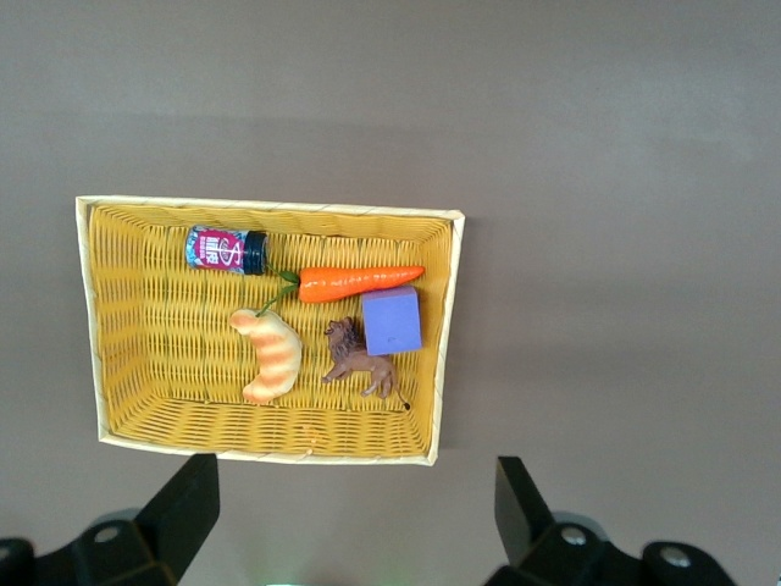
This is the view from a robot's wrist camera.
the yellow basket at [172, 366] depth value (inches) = 22.5
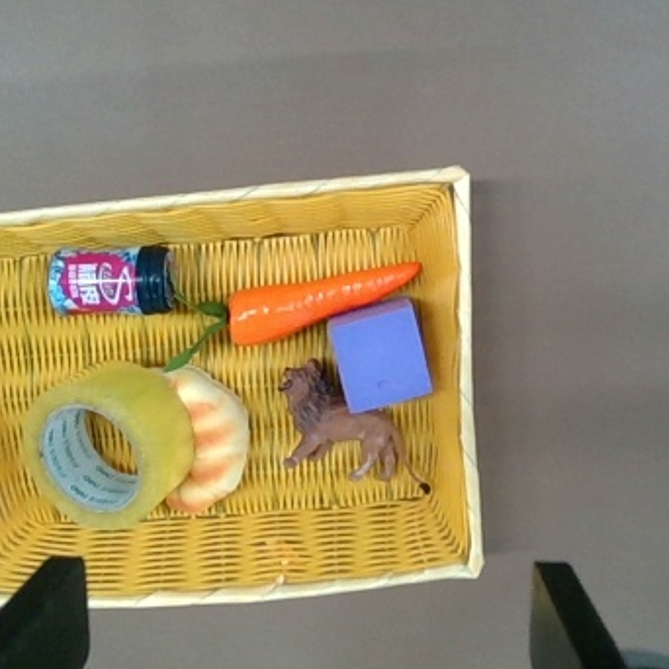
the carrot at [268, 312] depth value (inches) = 20.9
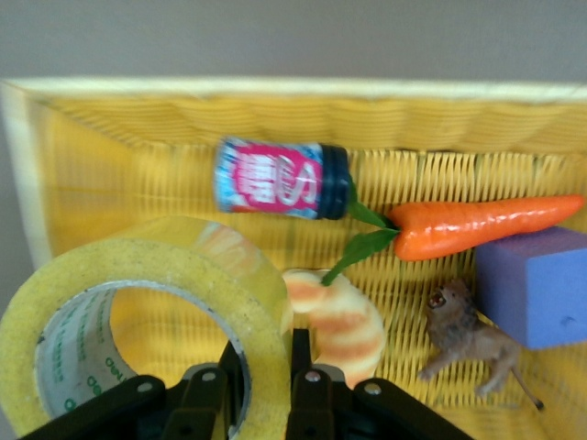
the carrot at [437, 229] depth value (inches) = 9.0
